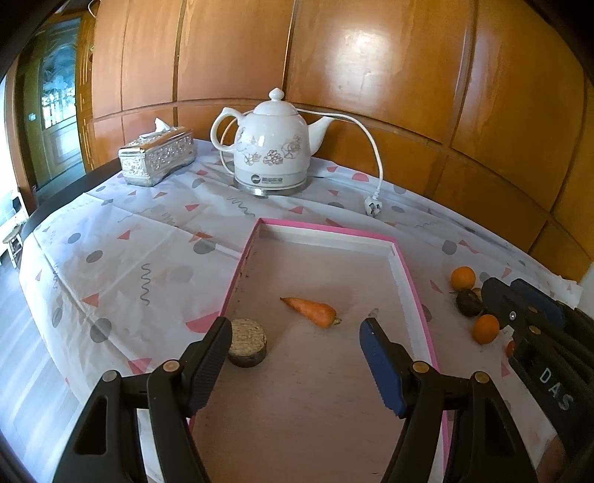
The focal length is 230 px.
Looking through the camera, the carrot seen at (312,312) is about 204mm away.
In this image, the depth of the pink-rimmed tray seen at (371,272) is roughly 271mm.
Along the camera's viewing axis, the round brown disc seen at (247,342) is 161mm out.
